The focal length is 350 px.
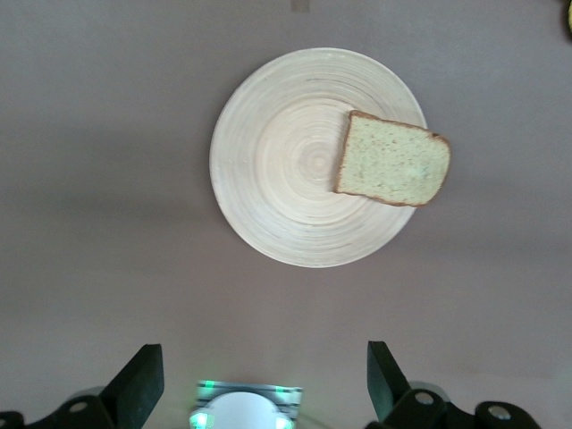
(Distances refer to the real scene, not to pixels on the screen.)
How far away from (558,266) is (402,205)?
341 millimetres

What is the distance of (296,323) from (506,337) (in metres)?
0.397

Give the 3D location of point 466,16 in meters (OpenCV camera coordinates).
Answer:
(0.232, -0.264, 0.448)

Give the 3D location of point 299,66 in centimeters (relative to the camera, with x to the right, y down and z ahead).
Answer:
(1.4, -19.0, 43.1)

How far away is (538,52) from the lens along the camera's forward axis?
1.536 ft

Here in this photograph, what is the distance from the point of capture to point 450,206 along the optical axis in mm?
544

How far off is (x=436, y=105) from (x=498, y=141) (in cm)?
11.3

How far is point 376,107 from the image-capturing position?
462 mm

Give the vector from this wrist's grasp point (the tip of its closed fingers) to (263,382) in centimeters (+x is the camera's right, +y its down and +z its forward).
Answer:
(-3.8, 24.9, 48.8)

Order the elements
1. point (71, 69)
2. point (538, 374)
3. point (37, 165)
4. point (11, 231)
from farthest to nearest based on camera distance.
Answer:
point (538, 374) → point (11, 231) → point (37, 165) → point (71, 69)

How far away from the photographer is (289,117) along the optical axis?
47.2 centimetres

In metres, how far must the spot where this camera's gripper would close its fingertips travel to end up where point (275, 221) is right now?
0.355

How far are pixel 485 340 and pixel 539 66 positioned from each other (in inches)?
18.53

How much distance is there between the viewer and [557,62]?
0.474 meters

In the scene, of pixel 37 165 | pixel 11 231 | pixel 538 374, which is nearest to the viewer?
pixel 37 165

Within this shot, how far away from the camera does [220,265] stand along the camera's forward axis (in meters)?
0.561

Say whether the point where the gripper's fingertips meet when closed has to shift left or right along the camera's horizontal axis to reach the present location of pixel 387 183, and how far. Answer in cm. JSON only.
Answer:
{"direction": "right", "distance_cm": 14.6}

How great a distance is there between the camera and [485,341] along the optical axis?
2.107 feet

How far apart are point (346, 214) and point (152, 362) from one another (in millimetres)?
413

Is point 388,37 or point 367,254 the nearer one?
point 388,37

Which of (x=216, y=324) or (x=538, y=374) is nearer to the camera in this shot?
(x=216, y=324)

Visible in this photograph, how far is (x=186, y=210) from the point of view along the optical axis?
52.5 centimetres

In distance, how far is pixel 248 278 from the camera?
572 millimetres

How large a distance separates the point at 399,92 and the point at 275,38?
17.5 centimetres

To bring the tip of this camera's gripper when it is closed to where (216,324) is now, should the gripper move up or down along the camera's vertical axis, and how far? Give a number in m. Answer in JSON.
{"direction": "down", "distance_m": 0.122}

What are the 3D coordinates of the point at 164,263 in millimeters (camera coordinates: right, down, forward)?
(-200, 72, 553)

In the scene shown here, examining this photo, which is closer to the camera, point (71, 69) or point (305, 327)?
point (71, 69)
